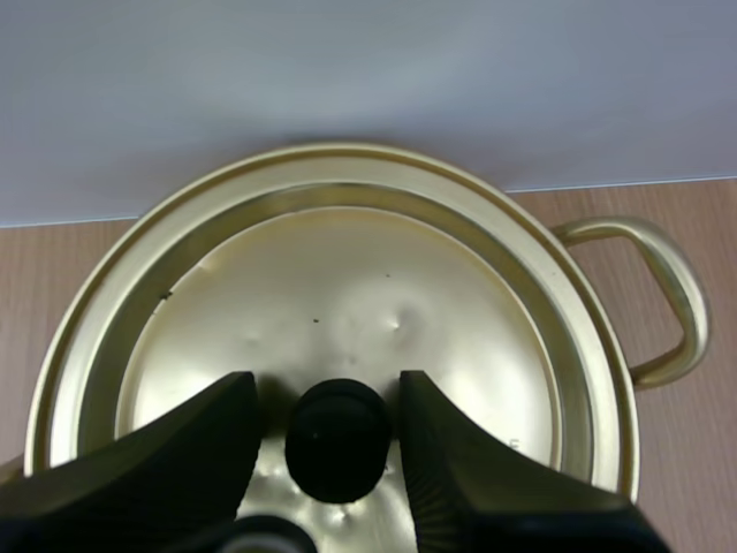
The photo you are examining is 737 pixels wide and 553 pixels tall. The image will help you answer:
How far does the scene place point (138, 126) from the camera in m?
0.131

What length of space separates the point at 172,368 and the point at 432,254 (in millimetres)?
87

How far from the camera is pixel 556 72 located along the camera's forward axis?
0.120 meters

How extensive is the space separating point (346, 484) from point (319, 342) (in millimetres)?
41

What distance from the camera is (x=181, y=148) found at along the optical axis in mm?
145

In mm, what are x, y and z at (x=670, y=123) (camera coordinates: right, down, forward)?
(102, -52, 153)

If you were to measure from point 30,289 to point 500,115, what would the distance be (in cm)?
21.4

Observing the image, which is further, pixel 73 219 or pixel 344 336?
pixel 73 219

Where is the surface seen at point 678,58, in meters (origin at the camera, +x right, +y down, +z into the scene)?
(0.080, -0.058, 0.118)

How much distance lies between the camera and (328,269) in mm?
139

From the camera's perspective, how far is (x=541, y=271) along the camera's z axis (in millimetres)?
136

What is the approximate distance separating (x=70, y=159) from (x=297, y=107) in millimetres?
82

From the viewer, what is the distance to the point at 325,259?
0.457ft

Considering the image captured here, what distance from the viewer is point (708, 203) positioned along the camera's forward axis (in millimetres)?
220

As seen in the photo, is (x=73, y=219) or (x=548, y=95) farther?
(x=73, y=219)

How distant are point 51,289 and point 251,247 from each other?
0.415 feet

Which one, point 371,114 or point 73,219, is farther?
point 73,219

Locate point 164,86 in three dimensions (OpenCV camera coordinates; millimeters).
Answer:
(-55, -49, 115)

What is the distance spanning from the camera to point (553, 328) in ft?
0.447

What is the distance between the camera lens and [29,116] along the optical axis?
0.406 feet

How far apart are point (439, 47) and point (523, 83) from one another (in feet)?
0.101
